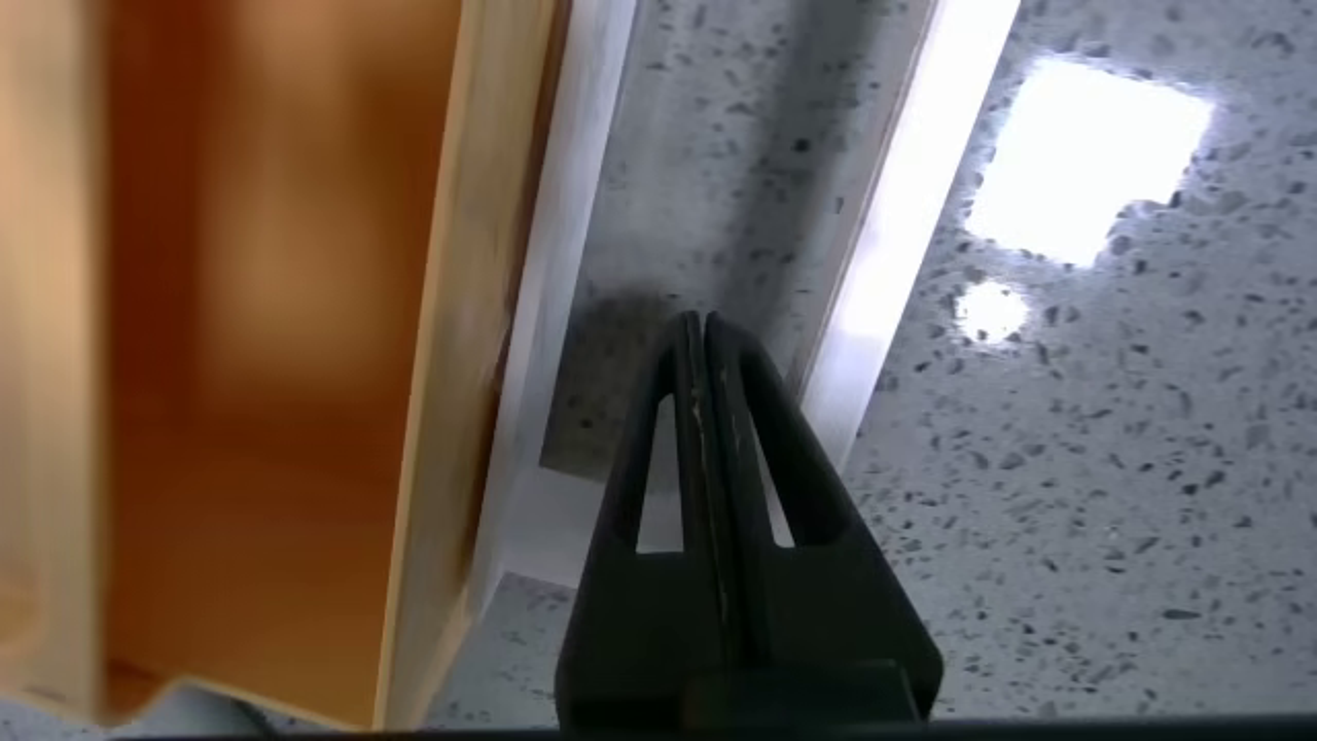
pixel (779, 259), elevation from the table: 0 mm
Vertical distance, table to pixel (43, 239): 80 mm
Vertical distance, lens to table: 143 mm
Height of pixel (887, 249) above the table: 26 mm
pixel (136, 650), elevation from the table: 69 mm
